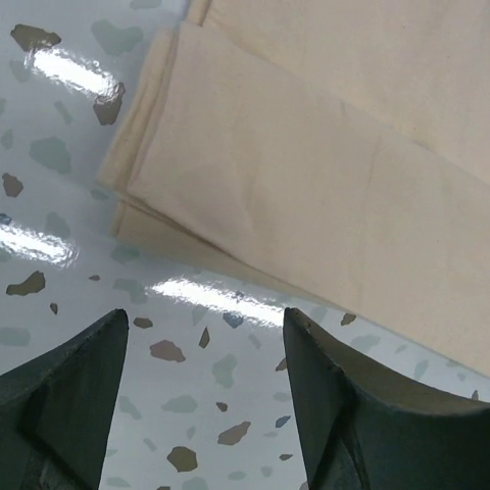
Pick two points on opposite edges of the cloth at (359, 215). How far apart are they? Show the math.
Real size ≈ 10.3 cm
Endpoints: (317, 295), (401, 136)
Size in the image = √((401 - 317)² + (295 - 136)²) = 180 px
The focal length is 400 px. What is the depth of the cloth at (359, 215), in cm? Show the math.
Distance = focal length × real size / size in the image = 400 × 10.3 / 180 = 22.9 cm
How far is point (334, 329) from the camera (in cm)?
24.5
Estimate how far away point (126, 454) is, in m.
0.229
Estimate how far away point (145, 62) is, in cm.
18.5
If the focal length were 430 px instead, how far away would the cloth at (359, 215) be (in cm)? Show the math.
Distance = focal length × real size / size in the image = 430 × 10.3 / 180 = 24.6 cm
